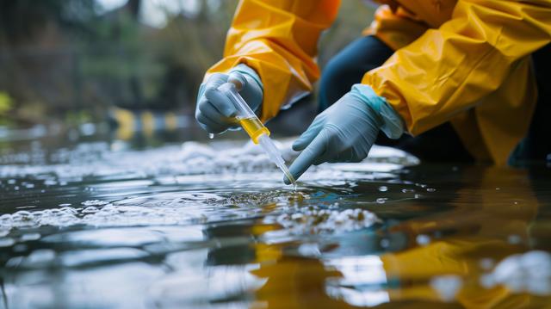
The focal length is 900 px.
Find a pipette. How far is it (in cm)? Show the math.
Pixel: (255, 126)
Opposite edges: (225, 83), (295, 188)
Size in the image = √((295 − 225)² + (188 − 83)²) = 126 px
True size ≈ 16.1 cm
Distance from the camera = focal length × true size ÷ size in the image = 900 × 16.1 ÷ 126 = 115.0 cm
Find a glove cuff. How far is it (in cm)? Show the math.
Pixel: (380, 110)
Opposite edges: (357, 83), (401, 135)
Size in the image = √((401 − 357)² + (135 − 83)²) = 68 px
True size ≈ 9.0 cm
Distance from the camera = focal length × true size ÷ size in the image = 900 × 9.0 ÷ 68 = 119.1 cm
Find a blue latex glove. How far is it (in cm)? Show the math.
Pixel: (345, 130)
Opposite edges: (283, 179), (388, 105)
Size in the image = √((388 − 283)² + (179 − 105)²) = 128 px
True size ≈ 16.8 cm
Distance from the camera = focal length × true size ÷ size in the image = 900 × 16.8 ÷ 128 = 118.1 cm
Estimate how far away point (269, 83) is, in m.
1.314
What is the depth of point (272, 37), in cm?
136.4
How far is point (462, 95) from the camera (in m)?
1.210
